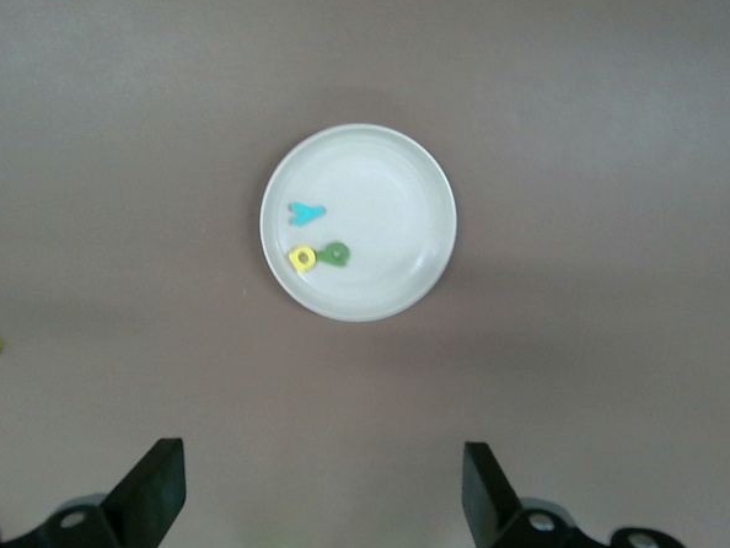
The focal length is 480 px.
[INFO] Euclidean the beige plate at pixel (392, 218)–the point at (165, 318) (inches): 10.5
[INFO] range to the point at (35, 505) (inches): 21.6
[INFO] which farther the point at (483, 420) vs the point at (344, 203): point at (483, 420)
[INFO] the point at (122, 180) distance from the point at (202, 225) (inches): 3.4
